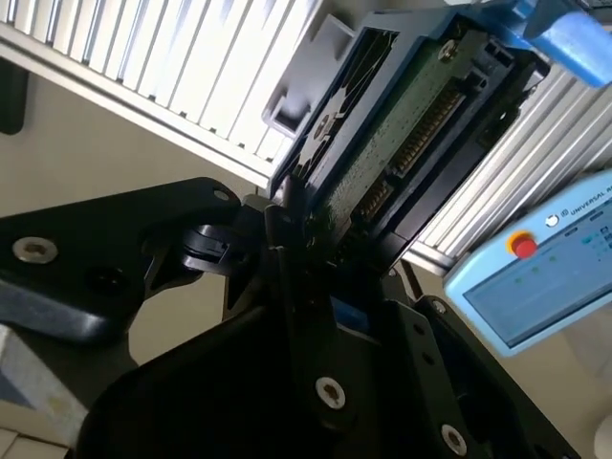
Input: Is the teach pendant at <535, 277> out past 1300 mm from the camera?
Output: no
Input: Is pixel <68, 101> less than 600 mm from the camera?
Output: no
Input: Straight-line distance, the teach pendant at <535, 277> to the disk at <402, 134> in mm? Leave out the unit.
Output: 547
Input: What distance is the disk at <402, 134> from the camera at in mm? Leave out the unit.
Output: 109
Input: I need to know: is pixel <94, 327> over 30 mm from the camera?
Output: yes
